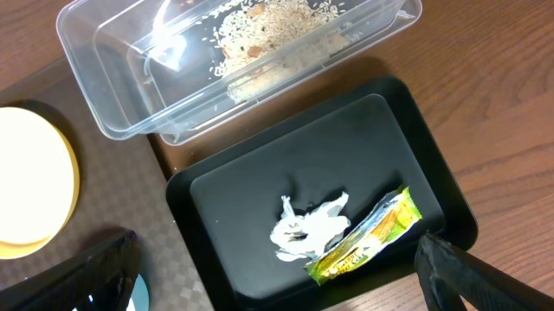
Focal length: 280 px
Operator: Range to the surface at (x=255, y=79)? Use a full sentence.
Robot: The surface at (x=255, y=79) sits 12.2 in from the camera.
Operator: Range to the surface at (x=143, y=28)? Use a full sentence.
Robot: The surface at (x=143, y=28) sits 12.1 in from the camera.
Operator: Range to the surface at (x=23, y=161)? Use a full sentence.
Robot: The surface at (x=23, y=161) sits 14.1 in from the camera.
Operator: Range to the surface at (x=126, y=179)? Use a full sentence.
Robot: The surface at (x=126, y=179) sits 13.5 in from the camera.
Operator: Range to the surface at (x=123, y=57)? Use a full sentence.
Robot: The surface at (x=123, y=57) sits 12.2 in from the camera.
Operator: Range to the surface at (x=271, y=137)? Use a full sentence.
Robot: The surface at (x=271, y=137) sits 12.5 in from the camera.
